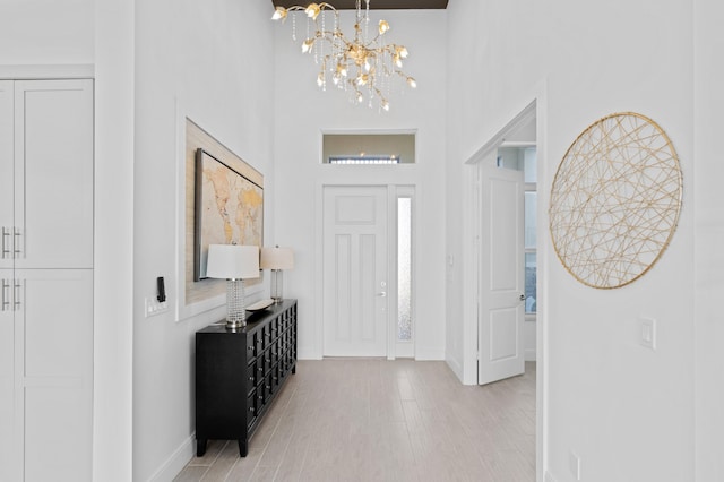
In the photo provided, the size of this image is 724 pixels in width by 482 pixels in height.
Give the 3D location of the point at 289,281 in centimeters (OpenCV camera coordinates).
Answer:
(-98, 54, 587)

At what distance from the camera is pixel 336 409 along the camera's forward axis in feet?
13.0

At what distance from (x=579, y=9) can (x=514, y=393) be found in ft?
11.6

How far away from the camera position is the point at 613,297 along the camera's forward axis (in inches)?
76.7

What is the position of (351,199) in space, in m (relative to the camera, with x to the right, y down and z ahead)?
(-0.14, -0.56, 5.89)

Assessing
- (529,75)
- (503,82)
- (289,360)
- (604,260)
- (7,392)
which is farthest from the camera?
(289,360)

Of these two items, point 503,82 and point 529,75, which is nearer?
point 529,75

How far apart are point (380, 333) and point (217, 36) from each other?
3.95 metres

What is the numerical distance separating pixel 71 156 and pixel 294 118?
3.74 metres

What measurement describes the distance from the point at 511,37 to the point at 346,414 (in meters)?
3.31

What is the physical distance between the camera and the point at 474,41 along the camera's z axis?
4320 millimetres

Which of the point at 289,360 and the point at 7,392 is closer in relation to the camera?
the point at 7,392

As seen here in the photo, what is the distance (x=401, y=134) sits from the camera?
19.7ft

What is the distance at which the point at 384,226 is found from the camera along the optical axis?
5859mm

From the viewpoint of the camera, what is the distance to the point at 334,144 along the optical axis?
6227 mm

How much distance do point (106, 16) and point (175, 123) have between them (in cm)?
70

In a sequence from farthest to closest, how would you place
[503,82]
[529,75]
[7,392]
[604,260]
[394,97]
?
[394,97] → [503,82] → [529,75] → [7,392] → [604,260]

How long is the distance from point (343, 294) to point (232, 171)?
253 centimetres

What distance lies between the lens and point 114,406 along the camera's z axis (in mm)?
2305

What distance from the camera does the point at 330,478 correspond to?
109 inches

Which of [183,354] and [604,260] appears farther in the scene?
[183,354]

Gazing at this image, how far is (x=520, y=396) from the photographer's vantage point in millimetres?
4324

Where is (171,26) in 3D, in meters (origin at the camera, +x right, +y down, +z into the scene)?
(-1.22, -1.37, 2.79)
